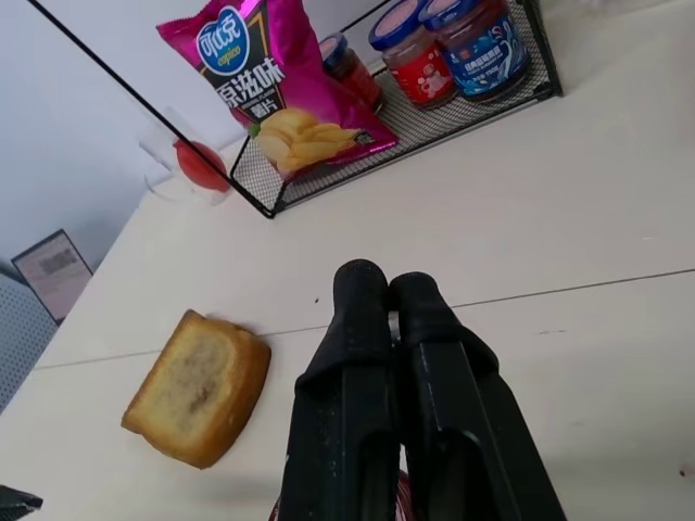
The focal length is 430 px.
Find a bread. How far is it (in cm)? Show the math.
Pixel: (193, 402)
Edge pixels: (164, 453), (240, 328)
Apparent size = √((240 - 164)² + (453 - 328)²) = 146 px
Actual size ≈ 10.3 cm
Depth = focal length · actual size / apparent size = 430 · 10.3 / 146 = 30.3 cm
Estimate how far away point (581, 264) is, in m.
0.220
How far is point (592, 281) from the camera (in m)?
0.212
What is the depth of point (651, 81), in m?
0.263
